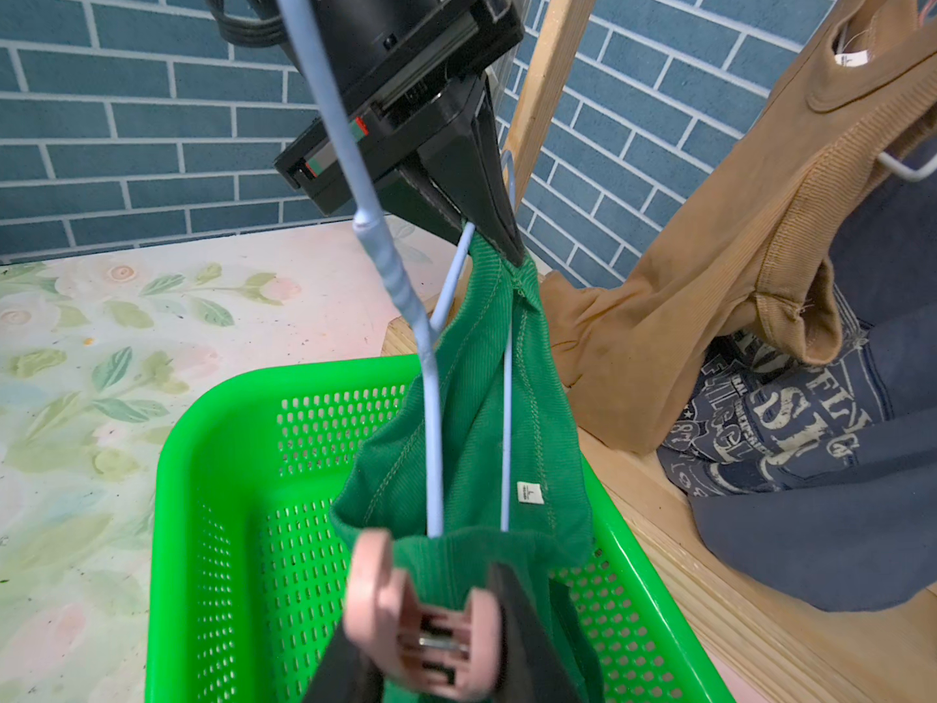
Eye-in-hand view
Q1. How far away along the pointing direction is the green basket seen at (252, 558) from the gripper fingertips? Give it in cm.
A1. 14.4 cm

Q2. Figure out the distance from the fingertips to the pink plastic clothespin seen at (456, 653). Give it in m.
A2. 0.021 m

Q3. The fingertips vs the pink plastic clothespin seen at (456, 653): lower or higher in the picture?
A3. higher

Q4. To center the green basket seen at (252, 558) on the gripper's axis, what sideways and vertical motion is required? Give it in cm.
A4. left 12.2 cm / down 17.9 cm

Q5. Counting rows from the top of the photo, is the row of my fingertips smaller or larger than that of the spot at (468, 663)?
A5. smaller

